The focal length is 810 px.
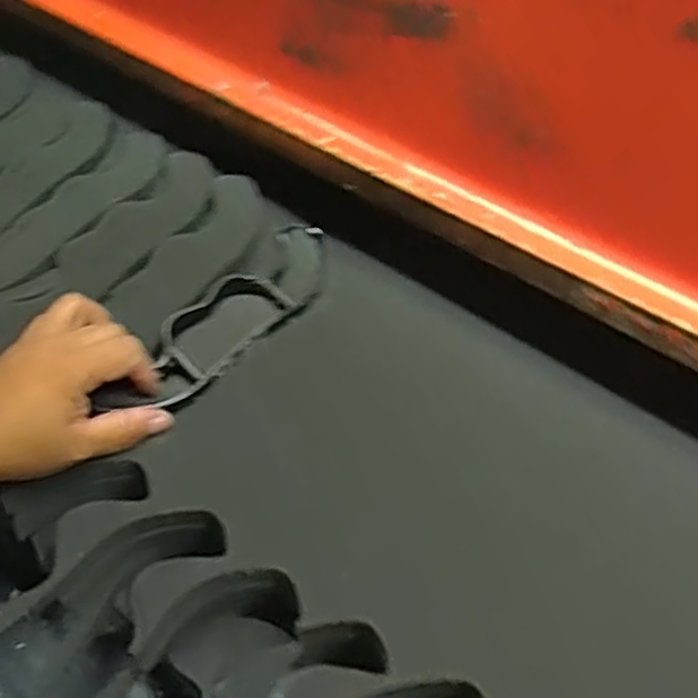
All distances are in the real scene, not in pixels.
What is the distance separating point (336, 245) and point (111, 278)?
16.0 cm

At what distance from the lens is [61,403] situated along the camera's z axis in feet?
1.398

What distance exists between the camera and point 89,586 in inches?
17.09

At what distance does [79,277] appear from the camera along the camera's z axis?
53.5 centimetres

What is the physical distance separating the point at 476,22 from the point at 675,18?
0.099 meters

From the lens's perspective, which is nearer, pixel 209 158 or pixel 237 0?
pixel 237 0

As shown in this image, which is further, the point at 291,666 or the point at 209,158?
the point at 209,158

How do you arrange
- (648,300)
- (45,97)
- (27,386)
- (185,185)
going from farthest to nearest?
(45,97) → (185,185) → (648,300) → (27,386)

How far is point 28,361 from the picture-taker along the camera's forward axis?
0.434m

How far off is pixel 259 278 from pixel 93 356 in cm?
15.2

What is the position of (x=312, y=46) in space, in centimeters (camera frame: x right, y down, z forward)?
(-2.4, -19.3, 51.1)

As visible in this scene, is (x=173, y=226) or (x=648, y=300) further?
(x=173, y=226)

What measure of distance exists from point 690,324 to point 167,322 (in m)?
0.302

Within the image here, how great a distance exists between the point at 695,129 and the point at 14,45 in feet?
1.759

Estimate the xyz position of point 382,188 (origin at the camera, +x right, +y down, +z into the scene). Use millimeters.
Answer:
(20, -106, 533)

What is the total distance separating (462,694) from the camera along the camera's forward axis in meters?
0.410

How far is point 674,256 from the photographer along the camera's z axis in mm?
466

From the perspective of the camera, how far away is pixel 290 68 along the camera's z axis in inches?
20.91

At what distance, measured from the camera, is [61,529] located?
1.421ft

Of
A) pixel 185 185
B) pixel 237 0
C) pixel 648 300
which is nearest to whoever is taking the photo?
pixel 648 300

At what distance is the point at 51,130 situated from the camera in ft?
2.002

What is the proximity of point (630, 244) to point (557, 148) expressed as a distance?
2.67 inches

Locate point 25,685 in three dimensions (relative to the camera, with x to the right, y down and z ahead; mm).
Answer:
(-189, 196, 459)
